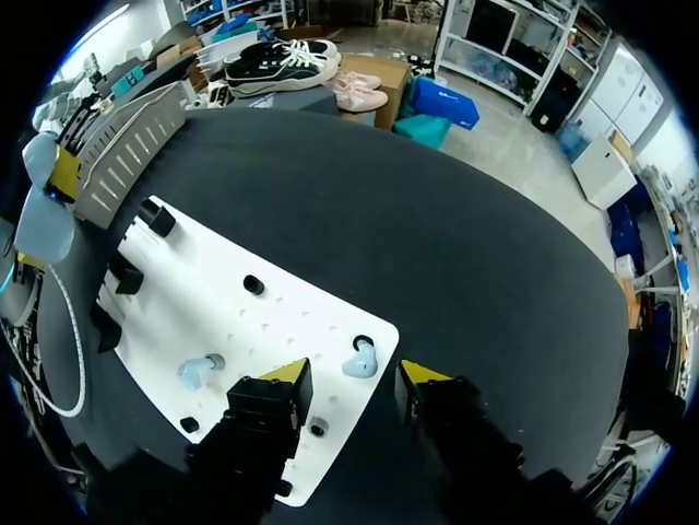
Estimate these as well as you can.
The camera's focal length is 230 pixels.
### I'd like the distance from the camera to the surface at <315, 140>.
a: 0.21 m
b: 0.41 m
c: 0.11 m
a

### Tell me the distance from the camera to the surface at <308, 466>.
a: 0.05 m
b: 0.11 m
b

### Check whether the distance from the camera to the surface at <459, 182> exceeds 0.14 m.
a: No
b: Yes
b

